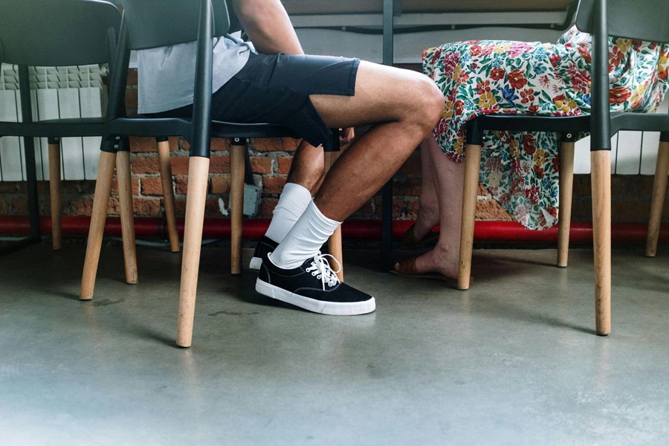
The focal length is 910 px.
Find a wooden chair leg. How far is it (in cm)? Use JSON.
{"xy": [192, 247], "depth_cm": 182.1}
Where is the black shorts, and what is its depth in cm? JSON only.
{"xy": [281, 93], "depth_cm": 193.4}
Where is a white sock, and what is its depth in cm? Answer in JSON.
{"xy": [304, 238], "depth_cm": 206.4}
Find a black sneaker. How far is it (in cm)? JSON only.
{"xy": [312, 288], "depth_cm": 206.8}
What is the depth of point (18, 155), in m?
2.948
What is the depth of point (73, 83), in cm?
290.8
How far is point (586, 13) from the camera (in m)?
1.870
